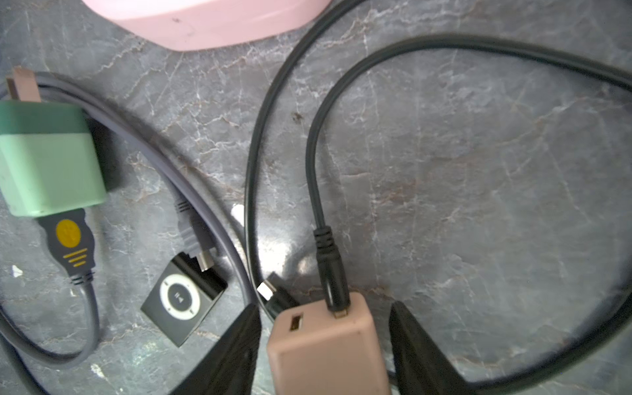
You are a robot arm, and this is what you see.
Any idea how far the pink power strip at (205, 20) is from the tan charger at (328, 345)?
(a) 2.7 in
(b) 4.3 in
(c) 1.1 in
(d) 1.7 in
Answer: (b) 4.3 in
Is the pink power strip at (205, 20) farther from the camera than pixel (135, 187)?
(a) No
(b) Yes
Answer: (a) No
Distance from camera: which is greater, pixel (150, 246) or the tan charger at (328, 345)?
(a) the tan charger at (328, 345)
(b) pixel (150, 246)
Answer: (b) pixel (150, 246)
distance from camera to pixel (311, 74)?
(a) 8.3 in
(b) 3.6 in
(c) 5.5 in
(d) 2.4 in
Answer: (b) 3.6 in
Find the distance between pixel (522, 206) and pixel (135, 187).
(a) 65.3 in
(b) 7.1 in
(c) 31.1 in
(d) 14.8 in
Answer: (b) 7.1 in
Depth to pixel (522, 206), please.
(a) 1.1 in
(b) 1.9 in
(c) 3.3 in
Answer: (c) 3.3 in
